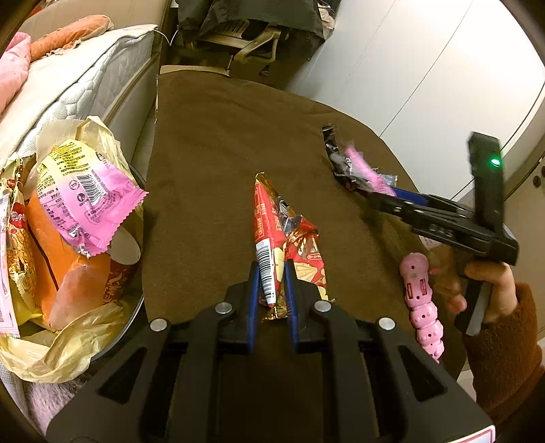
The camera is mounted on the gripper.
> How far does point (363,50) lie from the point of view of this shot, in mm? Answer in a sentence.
The depth is 684 millimetres.
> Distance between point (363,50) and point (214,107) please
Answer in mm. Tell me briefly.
Approximately 954 millimetres.
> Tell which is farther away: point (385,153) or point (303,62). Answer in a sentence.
That's point (303,62).
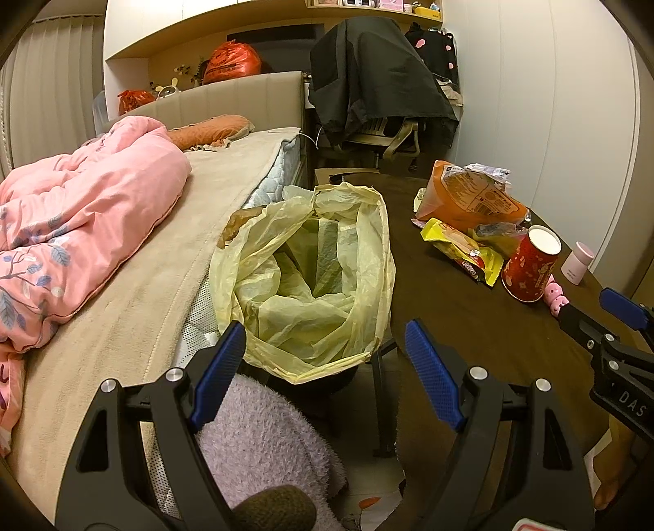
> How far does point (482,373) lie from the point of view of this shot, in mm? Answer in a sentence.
The depth is 67 millimetres.
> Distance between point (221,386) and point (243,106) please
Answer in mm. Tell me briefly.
Approximately 1424 millimetres.
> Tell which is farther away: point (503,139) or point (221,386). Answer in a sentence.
That's point (503,139).
